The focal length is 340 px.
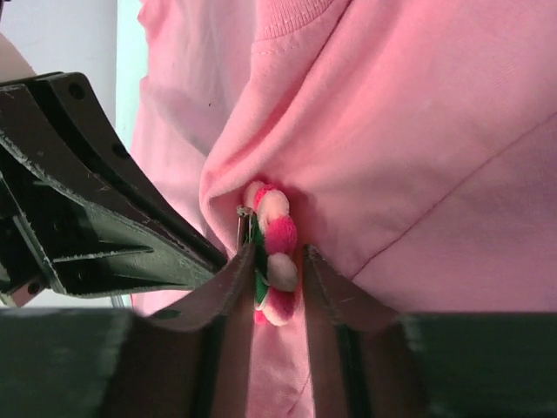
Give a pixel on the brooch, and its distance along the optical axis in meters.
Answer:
[275, 237], 0.131 meters

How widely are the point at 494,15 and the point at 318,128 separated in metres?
0.064

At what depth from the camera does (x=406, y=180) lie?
0.102 m

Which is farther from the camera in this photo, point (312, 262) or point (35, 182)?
point (35, 182)

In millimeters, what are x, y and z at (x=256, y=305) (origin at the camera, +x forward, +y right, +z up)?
(137, -11, -38)

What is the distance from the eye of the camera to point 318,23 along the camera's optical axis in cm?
10.0

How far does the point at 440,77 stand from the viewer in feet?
0.296

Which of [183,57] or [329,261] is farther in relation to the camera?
[183,57]

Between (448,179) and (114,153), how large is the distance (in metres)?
0.140

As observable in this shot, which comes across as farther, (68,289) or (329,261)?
(68,289)

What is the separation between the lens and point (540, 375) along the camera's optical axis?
1.21 inches

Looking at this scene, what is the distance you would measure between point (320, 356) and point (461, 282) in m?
0.041

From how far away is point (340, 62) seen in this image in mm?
111

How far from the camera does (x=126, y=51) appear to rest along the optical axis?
50.1 centimetres

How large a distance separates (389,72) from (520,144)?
0.045m

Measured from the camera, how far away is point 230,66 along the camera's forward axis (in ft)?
0.650

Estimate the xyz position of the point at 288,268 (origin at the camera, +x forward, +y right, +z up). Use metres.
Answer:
(0.129, 0.002, -0.022)

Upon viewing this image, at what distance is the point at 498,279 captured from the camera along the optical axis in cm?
8.0
